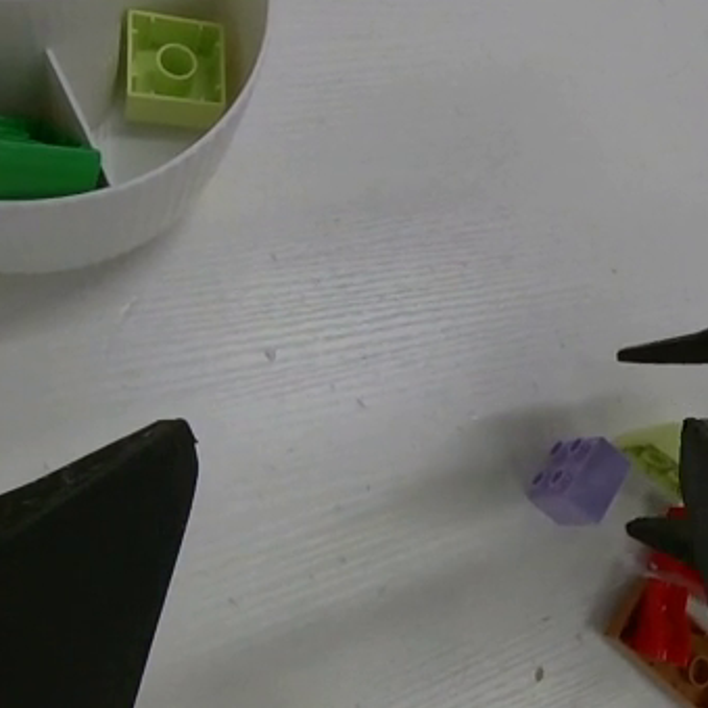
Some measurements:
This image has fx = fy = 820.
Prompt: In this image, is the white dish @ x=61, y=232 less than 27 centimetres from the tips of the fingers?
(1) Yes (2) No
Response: 1

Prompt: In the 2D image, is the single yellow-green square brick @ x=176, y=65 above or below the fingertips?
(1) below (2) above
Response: 2

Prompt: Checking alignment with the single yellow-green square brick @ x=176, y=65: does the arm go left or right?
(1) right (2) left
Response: 2

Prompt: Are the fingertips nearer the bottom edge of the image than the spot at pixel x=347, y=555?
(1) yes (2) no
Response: 2

